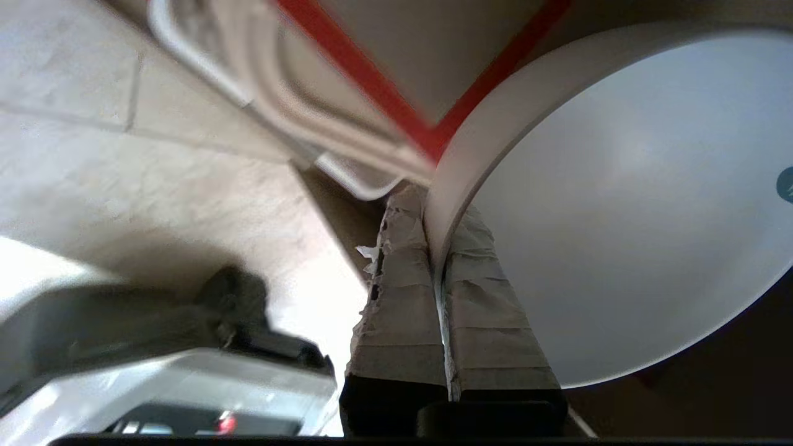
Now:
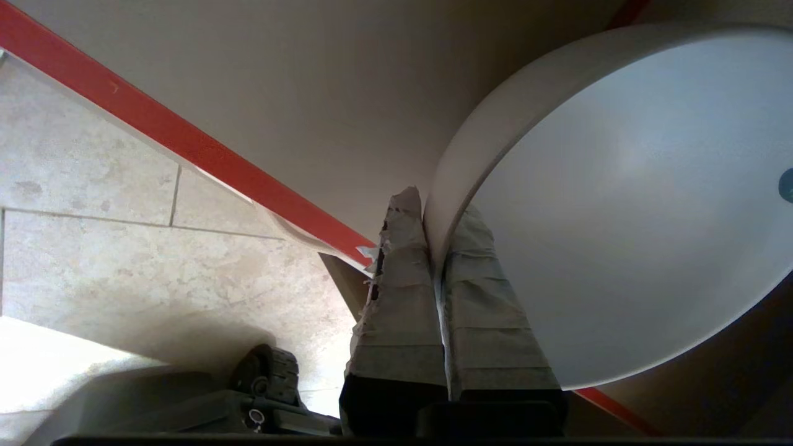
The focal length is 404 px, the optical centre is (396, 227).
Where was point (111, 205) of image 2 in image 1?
[57, 99]
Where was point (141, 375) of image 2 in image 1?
[99, 291]
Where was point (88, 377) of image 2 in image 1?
[39, 290]
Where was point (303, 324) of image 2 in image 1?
[273, 248]
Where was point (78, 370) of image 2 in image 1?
[28, 283]
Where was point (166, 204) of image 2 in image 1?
[123, 104]
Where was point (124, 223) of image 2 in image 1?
[74, 122]
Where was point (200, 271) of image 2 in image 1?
[163, 184]
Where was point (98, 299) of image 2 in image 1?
[47, 206]
